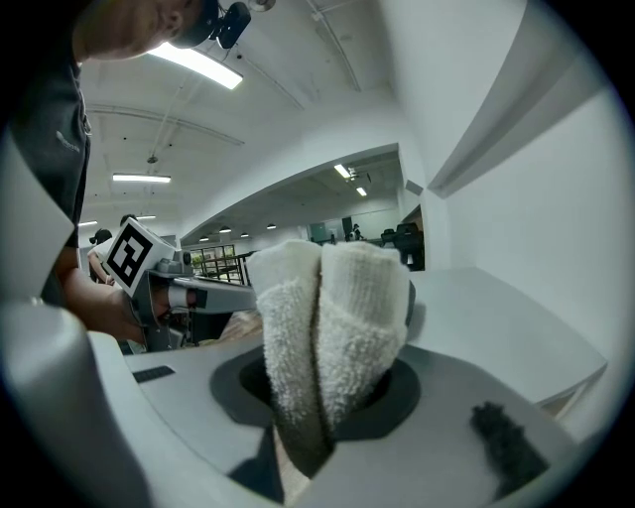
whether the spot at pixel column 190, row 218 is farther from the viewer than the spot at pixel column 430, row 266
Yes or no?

yes

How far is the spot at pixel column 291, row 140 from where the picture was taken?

The camera is 2.07 m from the spot at pixel column 291, row 140.

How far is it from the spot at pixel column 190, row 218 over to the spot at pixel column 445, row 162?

It comes to 6.33 m.

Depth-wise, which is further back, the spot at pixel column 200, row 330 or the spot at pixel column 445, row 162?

The spot at pixel column 445, row 162 lies farther out.

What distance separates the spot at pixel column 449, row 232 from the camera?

It's roughly 1.21 m from the lens.

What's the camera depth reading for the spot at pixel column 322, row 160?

The depth is 1.90 m.

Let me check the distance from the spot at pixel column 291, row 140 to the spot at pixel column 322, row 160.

0.77 m

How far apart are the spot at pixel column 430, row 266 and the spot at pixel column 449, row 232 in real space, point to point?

Roughly 0.43 m.

